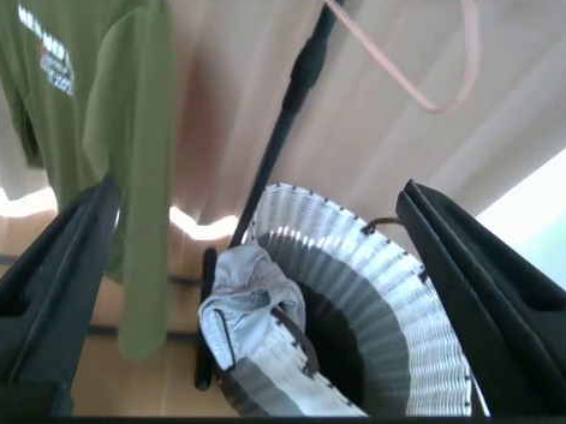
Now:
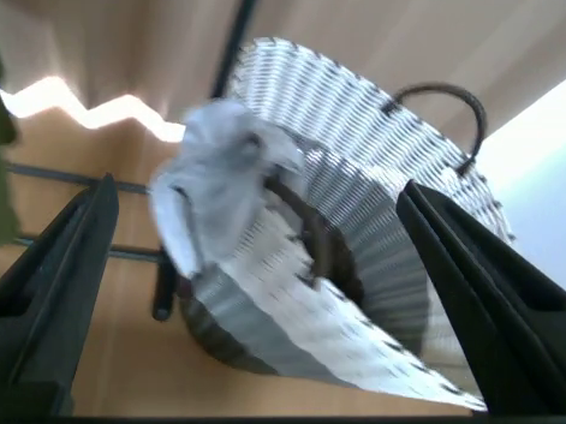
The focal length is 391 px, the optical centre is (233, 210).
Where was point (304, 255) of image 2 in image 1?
[302, 354]
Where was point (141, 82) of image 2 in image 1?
[180, 194]
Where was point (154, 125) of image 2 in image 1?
[190, 228]
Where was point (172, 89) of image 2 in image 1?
[204, 203]
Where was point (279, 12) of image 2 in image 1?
[284, 149]
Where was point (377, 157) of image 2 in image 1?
[363, 262]
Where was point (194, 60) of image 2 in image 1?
[221, 178]
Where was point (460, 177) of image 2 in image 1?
[422, 281]
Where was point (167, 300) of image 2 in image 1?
[207, 375]
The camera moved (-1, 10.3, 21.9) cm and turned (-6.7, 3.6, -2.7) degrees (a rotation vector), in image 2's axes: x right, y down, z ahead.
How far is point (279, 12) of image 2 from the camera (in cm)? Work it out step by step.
Same point in image 1: (284, 149)
Lens distortion: small
Corrected for the turn = (284, 149) rotated by (6.7, -3.6, 2.7) degrees = (264, 104)
Shift in y = 104 - 12 = 92 px
Pixels from centre = 104 - 210 = -106 px
Depth = (focal length × move down - pixels from centre × move ahead) / shift = (391 × 10.3 - (-106) × 21.9) / 92 = (4027.3 - (-2321.4)) / 92 = 6348.7 / 92 = 69.0 cm
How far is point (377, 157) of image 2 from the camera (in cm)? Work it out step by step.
Same point in image 1: (363, 262)
Lens distortion: small
Corrected for the turn = (363, 262) rotated by (6.7, -3.6, 2.7) degrees = (334, 221)
Shift in y = 221 - 157 = 64 px
Pixels from centre = 221 - 210 = 11 px
Depth = (focal length × move down - pixels from centre × move ahead) / shift = (391 × 10.3 - 11 × 21.9) / 64 = (4027.3 - 240.9) / 64 = 3786.4 / 64 = 59.2 cm
